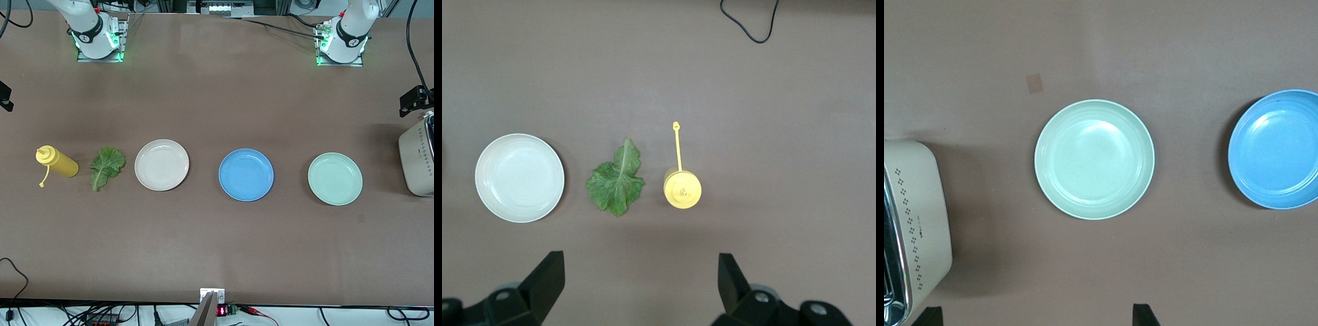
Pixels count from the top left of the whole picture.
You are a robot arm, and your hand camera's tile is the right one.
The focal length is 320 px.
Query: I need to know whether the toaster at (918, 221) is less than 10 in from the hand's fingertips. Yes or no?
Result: No
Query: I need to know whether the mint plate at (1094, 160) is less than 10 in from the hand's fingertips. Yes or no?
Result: No
